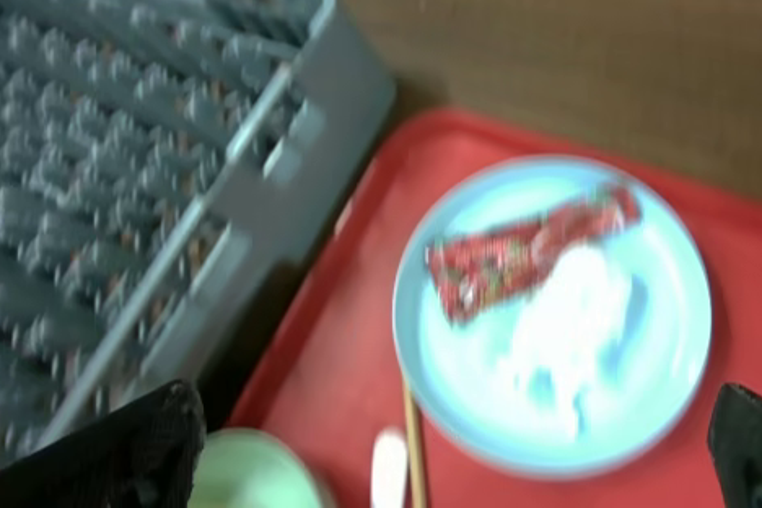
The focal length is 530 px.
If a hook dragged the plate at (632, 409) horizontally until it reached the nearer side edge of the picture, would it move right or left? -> right
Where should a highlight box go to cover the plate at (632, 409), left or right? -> right
